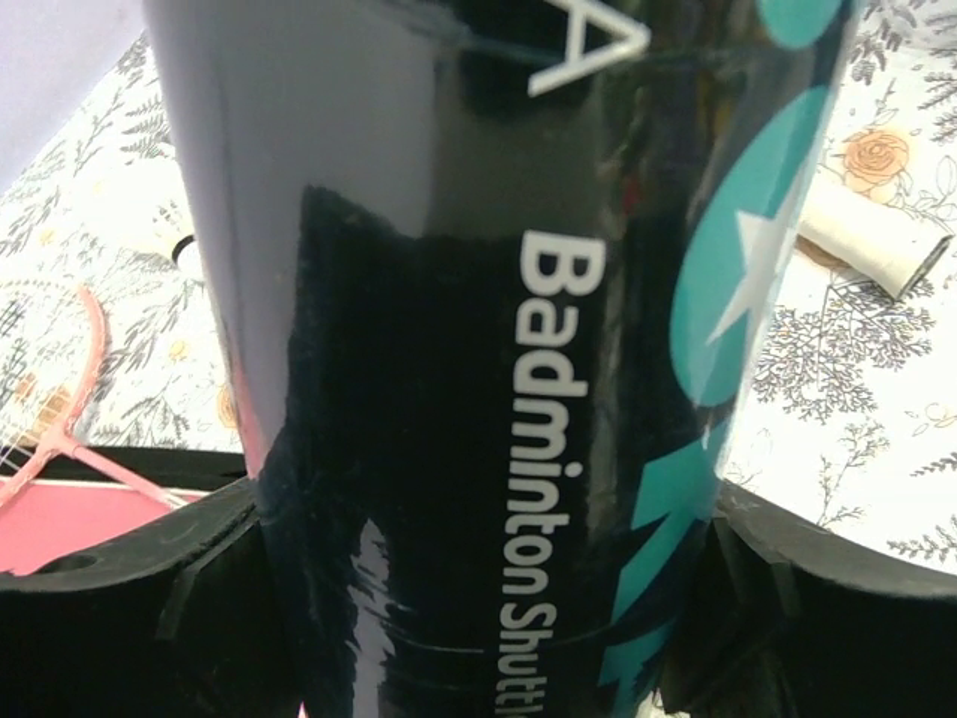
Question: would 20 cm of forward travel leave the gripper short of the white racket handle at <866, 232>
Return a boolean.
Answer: false

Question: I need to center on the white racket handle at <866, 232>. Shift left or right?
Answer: right

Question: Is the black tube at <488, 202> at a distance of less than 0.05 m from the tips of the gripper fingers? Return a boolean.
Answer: false

